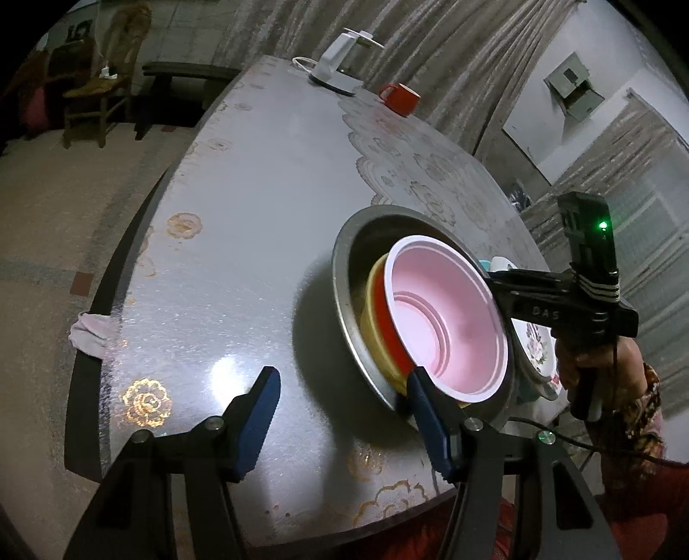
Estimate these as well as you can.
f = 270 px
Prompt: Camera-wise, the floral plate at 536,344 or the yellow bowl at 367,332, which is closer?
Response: yellow bowl

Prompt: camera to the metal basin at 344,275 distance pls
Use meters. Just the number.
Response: 0.130

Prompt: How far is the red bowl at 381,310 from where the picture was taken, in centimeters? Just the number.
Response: 12.7

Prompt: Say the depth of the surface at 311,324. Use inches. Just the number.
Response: 6.8

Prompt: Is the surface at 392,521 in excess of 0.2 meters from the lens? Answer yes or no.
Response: No

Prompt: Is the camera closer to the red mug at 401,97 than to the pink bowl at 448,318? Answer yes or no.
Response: No

